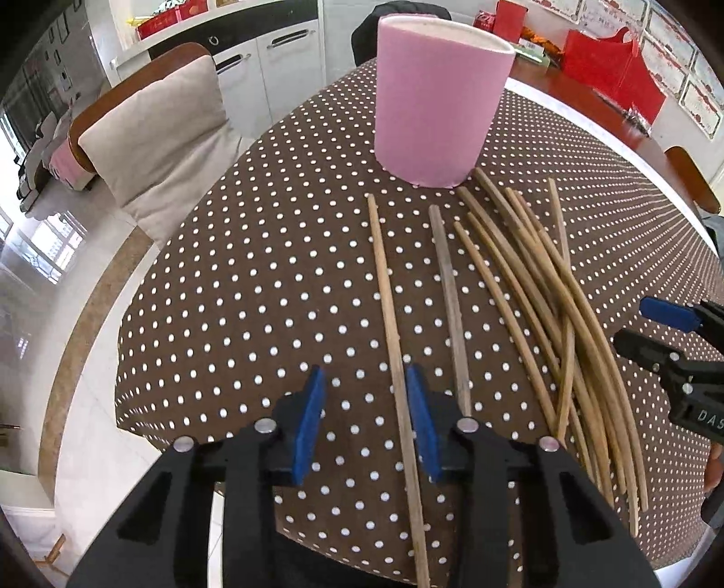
[request] How far is the spot at (359, 186) from the spot at (202, 346)?
Options: 14.2 centimeters | 30.7 centimeters | 45.1 centimeters | 20.9 centimeters
[reply] 14.2 centimeters
[request] Range to the spot at (202, 346)?
Options: 13.4 centimeters | 23.2 centimeters | 7.7 centimeters
[reply] 13.4 centimeters
[request] How far back from the lens is the spot at (205, 220)?
Options: 16.8 centimeters | 10.6 centimeters | 6.7 centimeters
[reply] 16.8 centimeters
[request] Pick the farther one: the spot at (336, 107) or the spot at (211, 389).
Options: the spot at (211, 389) | the spot at (336, 107)
[reply] the spot at (336, 107)
[request] depth of the spot at (359, 186)
Options: 18.0 centimeters | 10.6 centimeters
[reply] 18.0 centimeters
